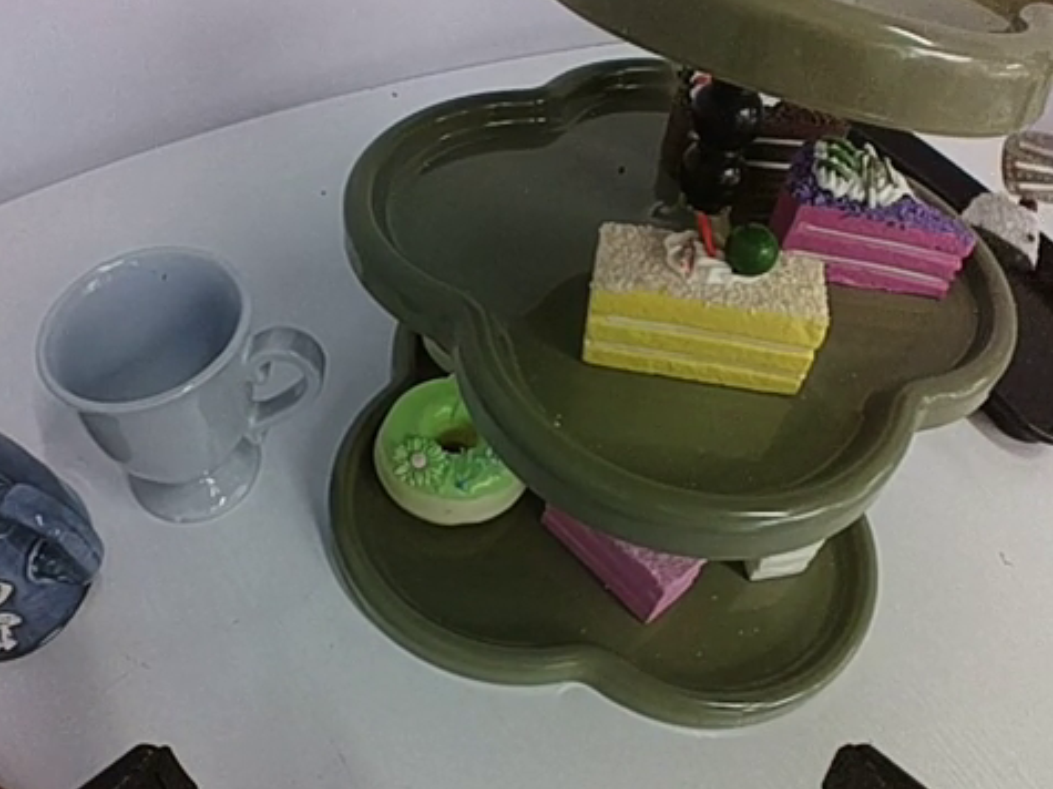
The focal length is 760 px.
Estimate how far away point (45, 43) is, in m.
0.40
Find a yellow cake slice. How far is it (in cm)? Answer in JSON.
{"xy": [706, 306], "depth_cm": 19.1}
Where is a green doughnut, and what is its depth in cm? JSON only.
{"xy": [442, 455], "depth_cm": 31.0}
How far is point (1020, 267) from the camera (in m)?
0.51
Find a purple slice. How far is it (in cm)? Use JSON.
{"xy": [867, 224], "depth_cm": 22.9}
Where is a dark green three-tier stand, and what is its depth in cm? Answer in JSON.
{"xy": [708, 672], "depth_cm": 28.5}
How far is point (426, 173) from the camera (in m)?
0.27
